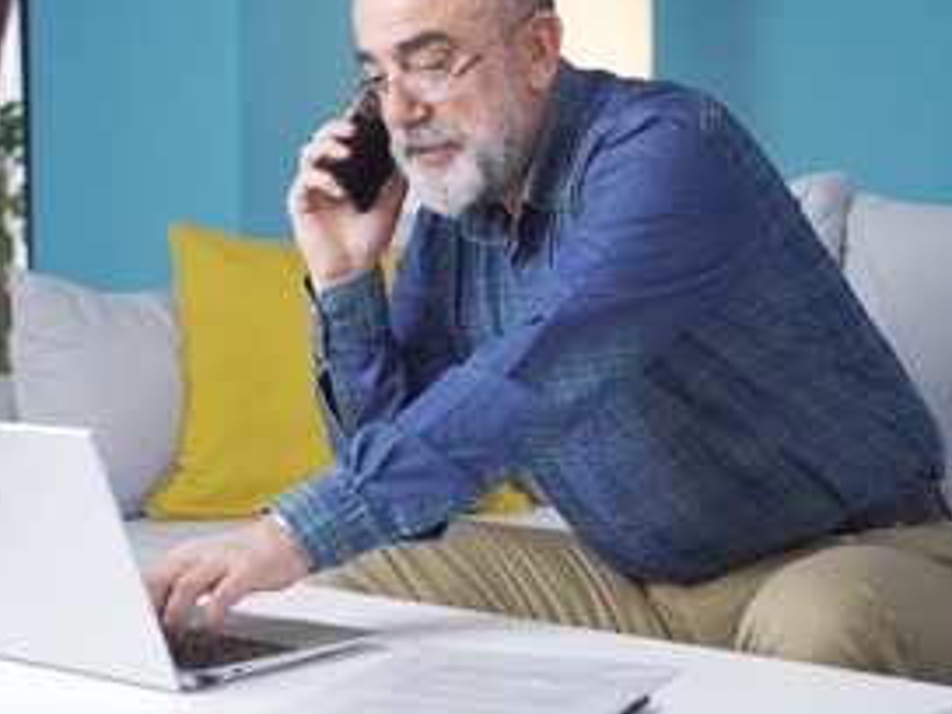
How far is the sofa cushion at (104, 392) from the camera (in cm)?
317.0
